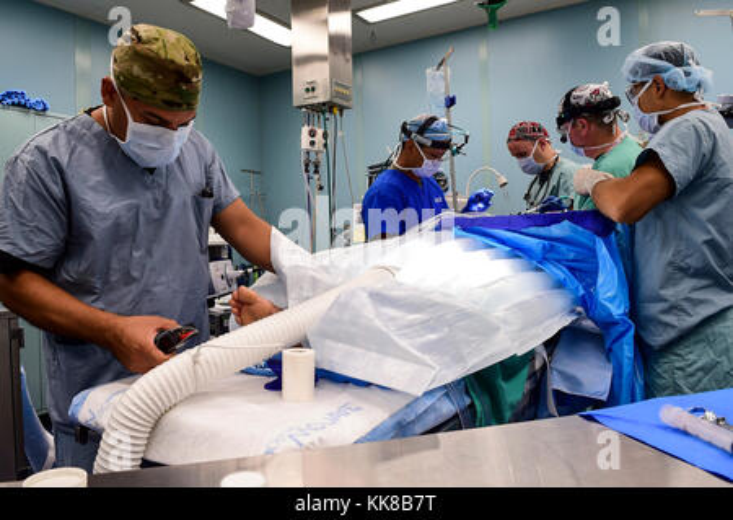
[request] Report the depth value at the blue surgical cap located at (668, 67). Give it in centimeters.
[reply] 183.4 centimeters
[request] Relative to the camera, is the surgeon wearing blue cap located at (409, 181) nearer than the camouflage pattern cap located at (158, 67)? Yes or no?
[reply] no
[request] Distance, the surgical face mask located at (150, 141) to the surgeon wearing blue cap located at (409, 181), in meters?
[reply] 1.430 meters
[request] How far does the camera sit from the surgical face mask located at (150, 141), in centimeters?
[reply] 157.7 centimeters
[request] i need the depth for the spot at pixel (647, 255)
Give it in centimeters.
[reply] 176.7 centimeters
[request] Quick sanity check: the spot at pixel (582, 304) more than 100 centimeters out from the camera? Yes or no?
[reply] yes
